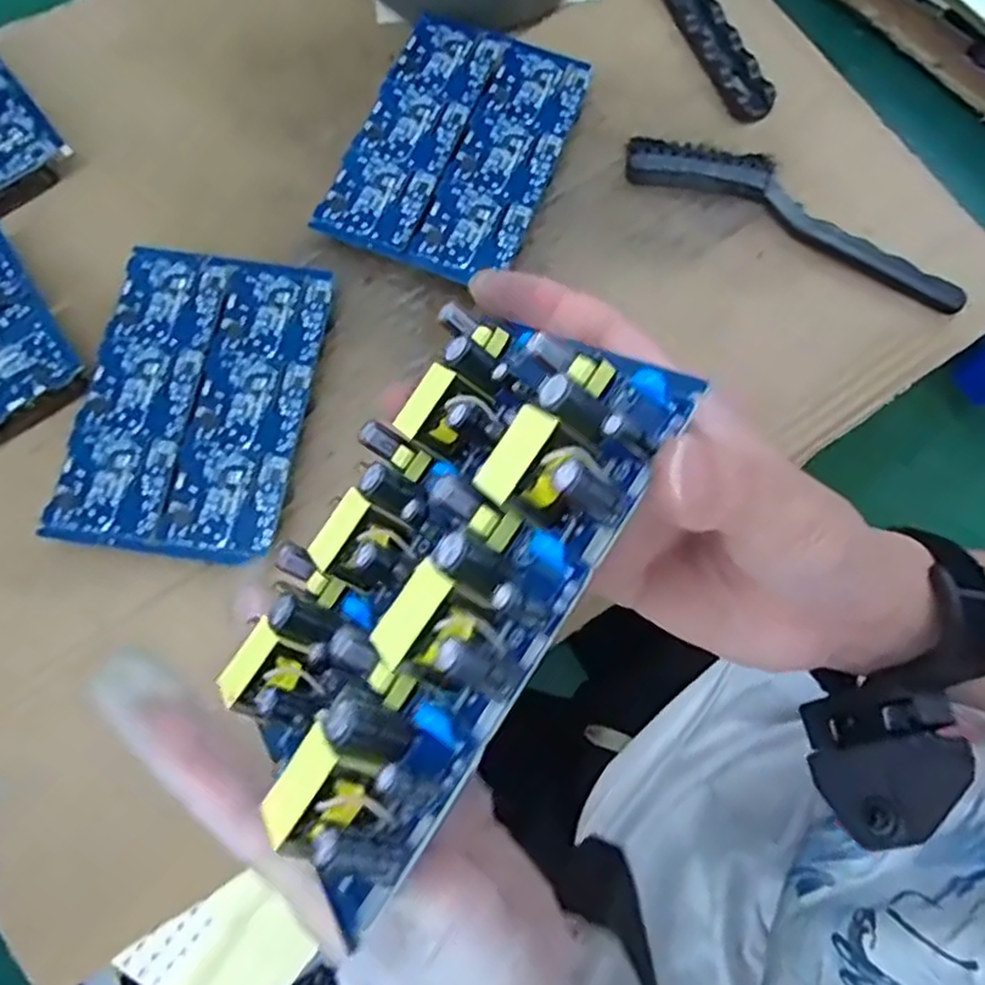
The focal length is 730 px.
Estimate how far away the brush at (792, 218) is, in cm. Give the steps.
Edges: (626, 145), (960, 288)
Real span across the line of sight ≈ 17.8 cm
Apparent span = √((960 - 626)² + (288 - 145)²) = 363 px
Depth = focal length × real span / apparent span = 730 × 17.8 / 363 = 35.8 cm
